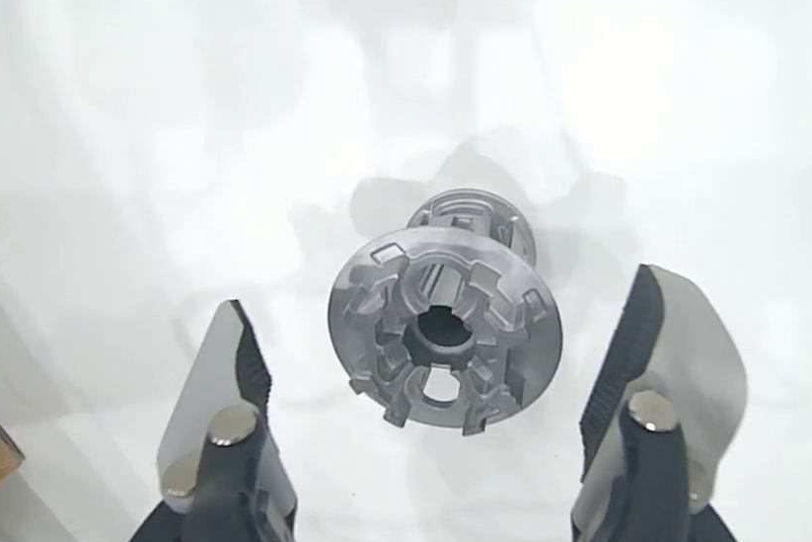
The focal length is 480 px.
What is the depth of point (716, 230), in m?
0.146
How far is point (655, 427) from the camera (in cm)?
7.4
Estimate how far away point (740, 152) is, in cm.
13.5
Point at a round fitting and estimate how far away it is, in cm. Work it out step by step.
Location: (443, 318)
Endpoints: (348, 372), (536, 273)
Size in the image = sqrt((536 - 348)**2 + (372 - 273)**2) = 212 px
Physical size ~ 4.8 cm
Depth = focal length * physical size / size in the image = 480 * 4.8 / 212 = 10.9 cm
